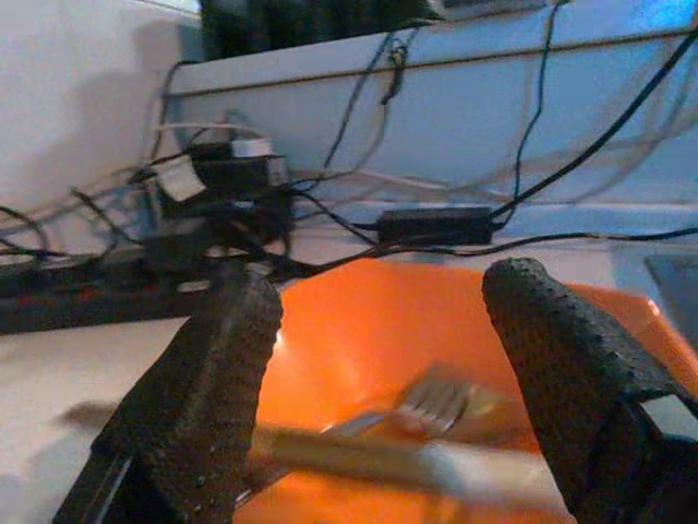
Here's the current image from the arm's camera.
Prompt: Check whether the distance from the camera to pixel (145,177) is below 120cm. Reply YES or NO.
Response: YES.

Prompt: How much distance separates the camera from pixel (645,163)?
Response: 43.7cm from the camera.

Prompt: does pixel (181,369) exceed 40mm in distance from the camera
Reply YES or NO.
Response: YES.

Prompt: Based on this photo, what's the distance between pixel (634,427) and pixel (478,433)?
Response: Roughly 14.4cm in a straight line.

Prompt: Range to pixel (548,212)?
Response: Estimated at 48.9cm.

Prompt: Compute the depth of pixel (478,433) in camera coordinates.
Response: I'd estimate 19.0cm.

